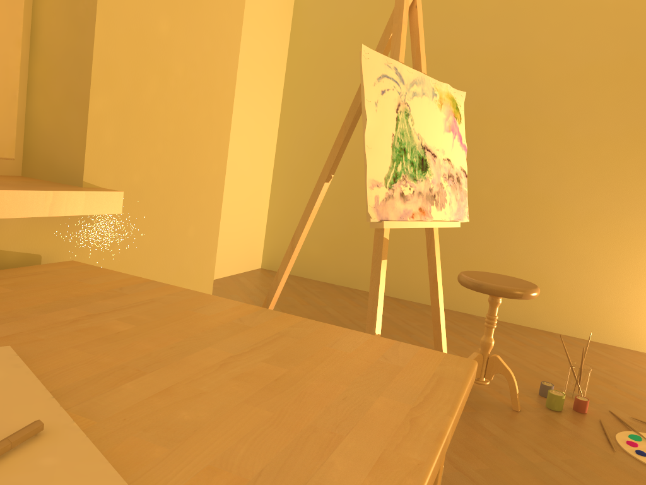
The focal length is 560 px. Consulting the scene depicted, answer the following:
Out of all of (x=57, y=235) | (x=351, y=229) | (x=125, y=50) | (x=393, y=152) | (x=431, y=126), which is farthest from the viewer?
(x=351, y=229)

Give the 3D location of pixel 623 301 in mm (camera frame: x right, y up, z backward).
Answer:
(2027, -398, -3772)

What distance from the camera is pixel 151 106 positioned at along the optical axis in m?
1.10

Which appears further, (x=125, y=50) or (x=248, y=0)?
(x=248, y=0)

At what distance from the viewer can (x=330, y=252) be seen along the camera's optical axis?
4.54m

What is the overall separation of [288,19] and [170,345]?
4294 millimetres

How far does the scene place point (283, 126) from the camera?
461 centimetres

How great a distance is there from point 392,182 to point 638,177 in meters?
2.18

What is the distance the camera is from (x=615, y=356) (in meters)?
3.55

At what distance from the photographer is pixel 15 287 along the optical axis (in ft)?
2.43

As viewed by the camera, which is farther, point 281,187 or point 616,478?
point 281,187

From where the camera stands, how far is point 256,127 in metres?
4.30

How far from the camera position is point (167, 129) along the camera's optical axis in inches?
45.7

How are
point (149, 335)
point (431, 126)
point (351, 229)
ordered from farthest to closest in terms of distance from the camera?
1. point (351, 229)
2. point (431, 126)
3. point (149, 335)

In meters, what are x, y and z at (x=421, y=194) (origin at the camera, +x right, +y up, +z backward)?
(0.47, 0.23, -2.66)

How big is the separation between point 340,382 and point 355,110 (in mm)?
2431

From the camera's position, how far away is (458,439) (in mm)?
2092

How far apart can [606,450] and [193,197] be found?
1.89 meters

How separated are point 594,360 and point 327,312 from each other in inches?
65.3

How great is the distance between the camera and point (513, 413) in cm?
240

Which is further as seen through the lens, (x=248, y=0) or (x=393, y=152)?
(x=248, y=0)

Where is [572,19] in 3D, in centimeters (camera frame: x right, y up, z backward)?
(168, 149, -376)

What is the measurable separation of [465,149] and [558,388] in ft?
4.37
